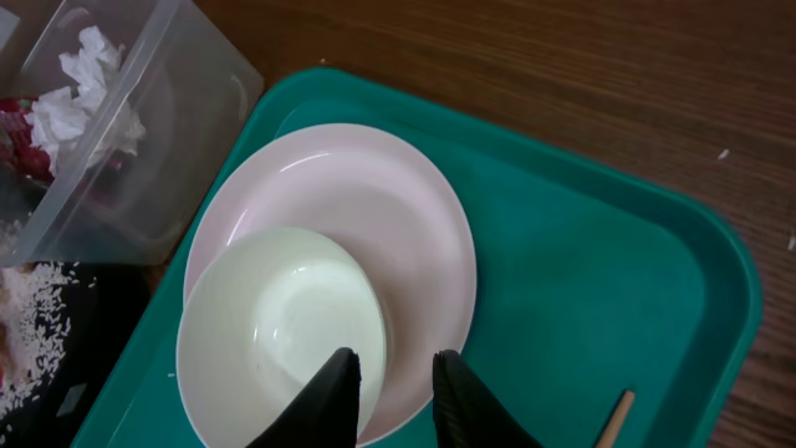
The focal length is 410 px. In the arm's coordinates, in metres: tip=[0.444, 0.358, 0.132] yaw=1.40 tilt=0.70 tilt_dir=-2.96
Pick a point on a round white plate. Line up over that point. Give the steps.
Round white plate: at (338, 181)
Going straight down, the gripper lands at: (460, 341)
Error right in the picture ≈ -0.074 m
Error up in the picture ≈ 0.094 m
Picture right, in the arm's axes = (cos(yaw), sin(yaw)) = (cos(1.40), sin(1.40)) = (0.170, 0.985)
Picture up, in the arm's axes = (-sin(yaw), cos(yaw)) = (-0.985, 0.170)
Move = error right * picture right + error up * picture up = -0.074 * (0.170, 0.985) + 0.094 * (-0.985, 0.170) = (-0.105, -0.057) m
New position = tip + move = (0.444, 0.358) + (-0.105, -0.057) = (0.339, 0.301) m
Distance to move = sqrt((-0.105)^2 + (-0.057)^2) = 0.119 m
Lined up before moving (within 0.02 m)? 0.119 >= 0.02, so no
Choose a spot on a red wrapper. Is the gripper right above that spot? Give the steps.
Red wrapper: at (23, 156)
Going straight down, the gripper lands at: (460, 341)
Error right in the picture ≈ -0.332 m
Error up in the picture ≈ 0.128 m
Picture right, in the arm's axes = (cos(yaw), sin(yaw)) = (cos(1.40), sin(1.40)) = (0.170, 0.985)
Picture up, in the arm's axes = (-sin(yaw), cos(yaw)) = (-0.985, 0.170)
Move = error right * picture right + error up * picture up = -0.332 * (0.170, 0.985) + 0.128 * (-0.985, 0.170) = (-0.183, -0.305) m
New position = tip + move = (0.444, 0.358) + (-0.183, -0.305) = (0.261, 0.053) m
Distance to move = sqrt((-0.183)^2 + (-0.305)^2) = 0.356 m
Lined up (within 0.02 m)? 0.356 >= 0.02, so no
